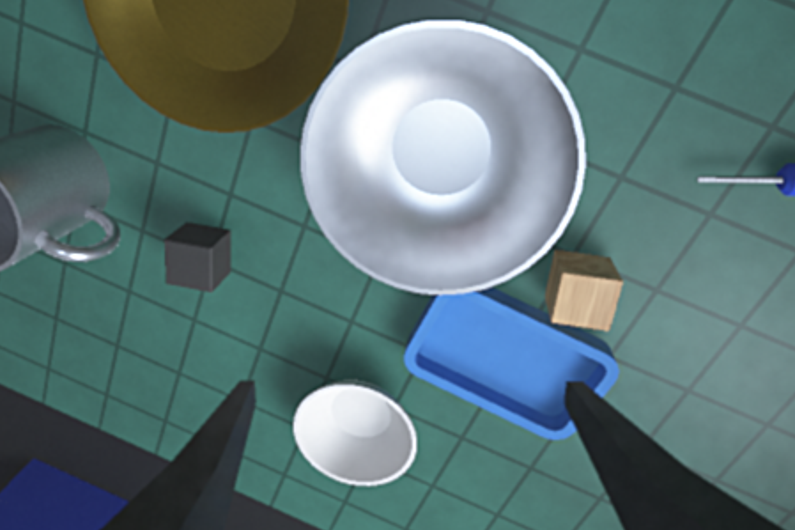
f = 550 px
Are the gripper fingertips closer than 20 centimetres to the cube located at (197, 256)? No
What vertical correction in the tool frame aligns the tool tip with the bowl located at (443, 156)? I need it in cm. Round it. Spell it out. Up by one centimetre
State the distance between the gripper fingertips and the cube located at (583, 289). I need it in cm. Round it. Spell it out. Twenty-five centimetres
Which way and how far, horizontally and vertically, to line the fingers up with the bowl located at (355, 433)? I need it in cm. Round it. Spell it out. Left by two centimetres, down by twenty-three centimetres
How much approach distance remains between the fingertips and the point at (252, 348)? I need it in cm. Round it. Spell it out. Twenty-nine centimetres
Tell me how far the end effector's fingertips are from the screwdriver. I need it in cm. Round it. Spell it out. Thirty-one centimetres
